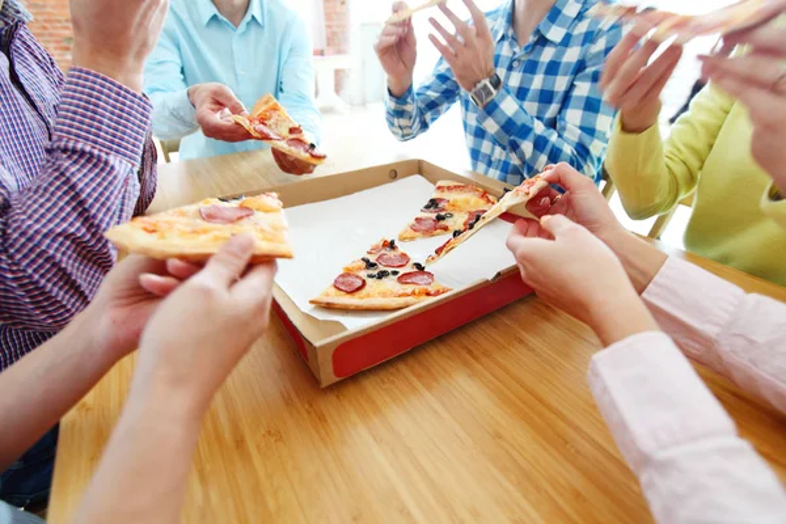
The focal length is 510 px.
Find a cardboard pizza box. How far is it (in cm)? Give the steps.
Position in the image: (400, 325)
Edges: (308, 364), (491, 181)
Apparent size = √((491 - 308)² + (364 - 181)²) = 259 px
True size ≈ 35.0 cm
Distance = focal length × true size / apparent size = 510 × 35.0 / 259 = 68.9 cm
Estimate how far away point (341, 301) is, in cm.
83.1
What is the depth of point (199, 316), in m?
0.45
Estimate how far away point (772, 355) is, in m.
0.57
